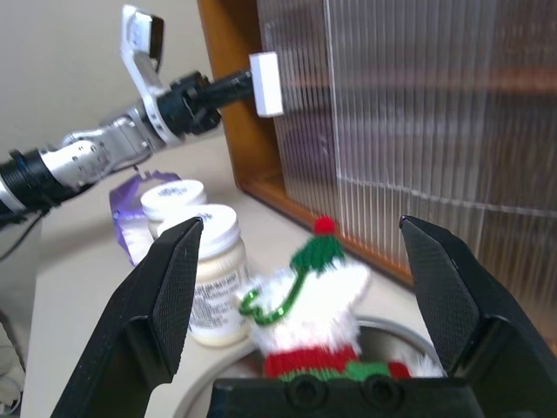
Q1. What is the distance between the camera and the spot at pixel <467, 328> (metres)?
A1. 0.069 m

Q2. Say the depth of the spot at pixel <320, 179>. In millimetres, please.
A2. 345 mm

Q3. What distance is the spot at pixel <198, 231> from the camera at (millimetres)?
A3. 105 mm

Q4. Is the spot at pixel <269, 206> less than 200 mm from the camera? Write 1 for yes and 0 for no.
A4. 0

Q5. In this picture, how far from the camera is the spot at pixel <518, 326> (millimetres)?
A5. 63 mm

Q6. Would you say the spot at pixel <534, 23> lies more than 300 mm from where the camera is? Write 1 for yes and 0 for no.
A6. 0

